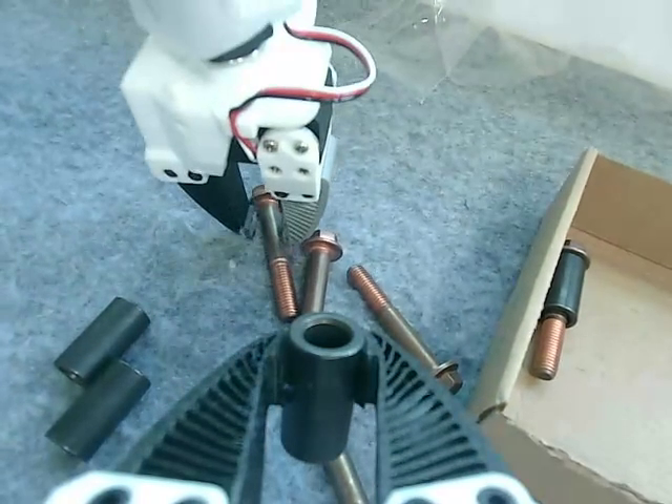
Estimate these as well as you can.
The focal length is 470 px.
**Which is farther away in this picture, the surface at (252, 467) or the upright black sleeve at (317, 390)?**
the upright black sleeve at (317, 390)

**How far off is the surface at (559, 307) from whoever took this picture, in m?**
0.217 m

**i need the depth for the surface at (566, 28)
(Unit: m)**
0.392 m

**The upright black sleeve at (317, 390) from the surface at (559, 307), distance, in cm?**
14.6 cm

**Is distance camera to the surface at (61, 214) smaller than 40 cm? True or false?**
true

